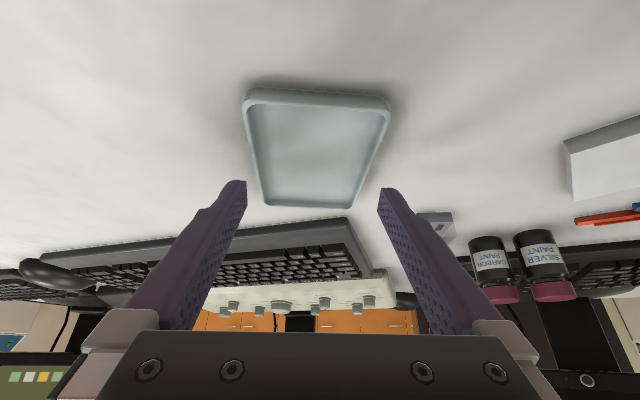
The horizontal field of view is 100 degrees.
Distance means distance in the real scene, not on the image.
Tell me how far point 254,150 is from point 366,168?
7.1 centimetres

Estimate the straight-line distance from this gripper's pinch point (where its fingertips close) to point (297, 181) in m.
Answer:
0.039

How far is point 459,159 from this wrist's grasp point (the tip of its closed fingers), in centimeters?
10.2

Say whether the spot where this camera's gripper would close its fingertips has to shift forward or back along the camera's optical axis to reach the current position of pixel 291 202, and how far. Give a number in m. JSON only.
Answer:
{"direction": "forward", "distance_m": 0.055}

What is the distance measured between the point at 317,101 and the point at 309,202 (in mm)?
107

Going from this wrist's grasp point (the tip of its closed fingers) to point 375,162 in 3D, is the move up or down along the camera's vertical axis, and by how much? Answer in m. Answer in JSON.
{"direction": "up", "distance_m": 0.024}

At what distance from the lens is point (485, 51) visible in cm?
11.7

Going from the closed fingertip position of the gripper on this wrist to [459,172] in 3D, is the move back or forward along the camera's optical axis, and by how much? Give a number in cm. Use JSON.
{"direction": "forward", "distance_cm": 2.9}

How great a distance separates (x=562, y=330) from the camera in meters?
0.486

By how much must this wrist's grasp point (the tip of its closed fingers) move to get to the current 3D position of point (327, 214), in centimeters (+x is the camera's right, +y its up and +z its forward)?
(1.1, -1.6, 9.3)

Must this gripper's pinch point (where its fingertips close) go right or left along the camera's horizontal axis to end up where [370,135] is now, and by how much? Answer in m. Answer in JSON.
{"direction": "right", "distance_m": 0.033}

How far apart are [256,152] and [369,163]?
70mm

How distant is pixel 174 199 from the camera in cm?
23.9

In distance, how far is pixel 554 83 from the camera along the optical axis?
0.429 ft

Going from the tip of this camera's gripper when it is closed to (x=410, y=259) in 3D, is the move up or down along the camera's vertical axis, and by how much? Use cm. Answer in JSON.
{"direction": "down", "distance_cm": 2.8}

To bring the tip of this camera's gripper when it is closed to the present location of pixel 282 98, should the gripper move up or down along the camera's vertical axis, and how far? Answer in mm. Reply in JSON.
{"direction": "up", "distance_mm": 46}

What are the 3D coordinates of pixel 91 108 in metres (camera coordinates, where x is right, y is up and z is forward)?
(-0.125, 0.050, 0.148)

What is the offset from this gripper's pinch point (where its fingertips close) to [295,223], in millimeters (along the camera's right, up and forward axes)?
(-21, -26, 107)

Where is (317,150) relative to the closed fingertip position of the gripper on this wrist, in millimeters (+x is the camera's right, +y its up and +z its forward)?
(2, 29, 3)

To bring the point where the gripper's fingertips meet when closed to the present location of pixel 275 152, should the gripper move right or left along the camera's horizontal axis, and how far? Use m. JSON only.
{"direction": "left", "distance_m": 0.025}
